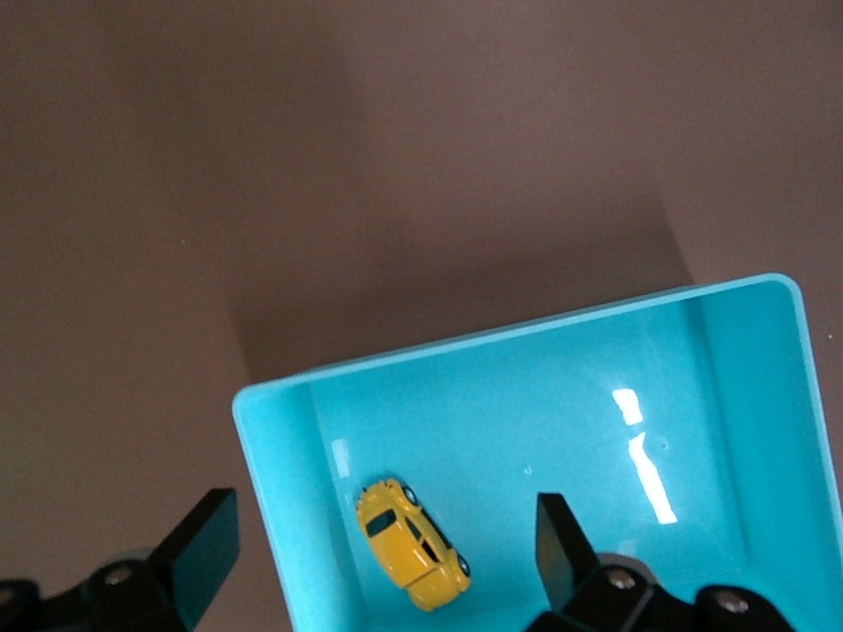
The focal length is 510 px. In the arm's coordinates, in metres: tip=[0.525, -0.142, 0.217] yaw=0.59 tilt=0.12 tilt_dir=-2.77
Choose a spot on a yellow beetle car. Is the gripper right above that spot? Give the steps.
Yellow beetle car: pixel (416, 556)
Going straight down, the gripper lands at: (441, 369)
Gap right in the picture ≈ -0.017 m
Gap up in the picture ≈ -0.132 m
Picture right, in the arm's axes = (cos(yaw), sin(yaw)) = (cos(0.59), sin(0.59)) = (0.831, 0.556)
Picture up, in the arm's axes = (-sin(yaw), cos(yaw)) = (-0.556, 0.831)
Move = gap right × picture right + gap up × picture up = -0.017 × (0.831, 0.556) + (-0.132) × (-0.556, 0.831) = (0.059, -0.119) m
New position = tip + move = (0.525, -0.142) + (0.059, -0.119) = (0.584, -0.261) m
Length of the move = √(0.059² + (-0.119)²) = 0.133 m
Lined up (within 0.02 m)? 0.133 ≥ 0.02, so no
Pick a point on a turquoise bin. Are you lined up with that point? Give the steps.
Turquoise bin: pixel (665, 408)
Going straight down, the gripper lands at: (441, 369)
Gap right in the picture ≈ 0.165 m
Gap up in the picture ≈ -0.029 m
Picture right, in the arm's axes = (cos(yaw), sin(yaw)) = (cos(0.59), sin(0.59)) = (0.831, 0.556)
Picture up, in the arm's axes = (-sin(yaw), cos(yaw)) = (-0.556, 0.831)
Move = gap right × picture right + gap up × picture up = 0.165 × (0.831, 0.556) + (-0.029) × (-0.556, 0.831) = (0.153, 0.068) m
New position = tip + move = (0.525, -0.142) + (0.153, 0.068) = (0.678, -0.074) m
Length of the move = √(0.153² + 0.068²) = 0.167 m
Lined up (within 0.02 m)? 0.167 ≥ 0.02, so no
